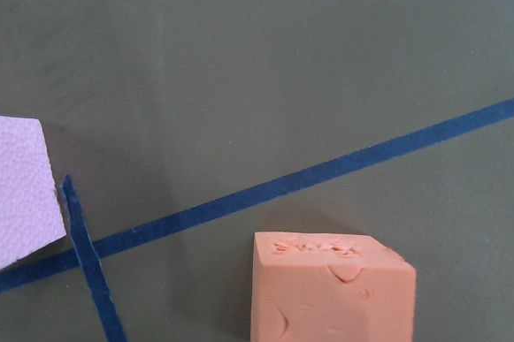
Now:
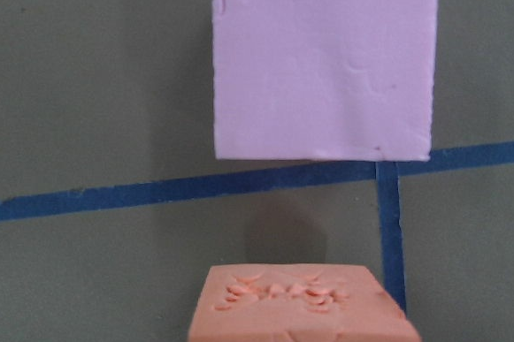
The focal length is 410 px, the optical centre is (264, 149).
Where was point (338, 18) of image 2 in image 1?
out of view
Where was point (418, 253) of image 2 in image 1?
[134, 321]
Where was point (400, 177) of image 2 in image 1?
[100, 260]
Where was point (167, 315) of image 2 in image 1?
out of view
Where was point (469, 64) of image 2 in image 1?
[133, 155]
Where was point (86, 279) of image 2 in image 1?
out of view
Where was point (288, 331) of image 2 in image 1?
moved
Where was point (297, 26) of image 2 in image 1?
out of view
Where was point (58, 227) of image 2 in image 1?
out of view
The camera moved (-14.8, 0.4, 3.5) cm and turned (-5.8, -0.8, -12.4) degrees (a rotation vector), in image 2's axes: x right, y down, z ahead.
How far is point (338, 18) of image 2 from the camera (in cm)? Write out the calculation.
Same point in image 1: out of view, so can't triangulate
Depth ≈ 11.3 cm
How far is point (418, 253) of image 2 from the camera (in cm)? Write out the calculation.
Same point in image 1: (134, 321)
Lens distortion: small
Without the rotation = (134, 321) rotated by (5.8, 0.8, 12.4) degrees = (116, 244)
Disparity in x = 116 − 418 = -302 px
Pixels from centre = 116 − 264 = -148 px
Depth = (focal length × move right − pixels from centre × move ahead) / disparity = (410 × (-14.8) − (-148) × 3.5) / (-302) = (-6068 − (-518)) / (-302) = -5550 / (-302) = 18.4 cm
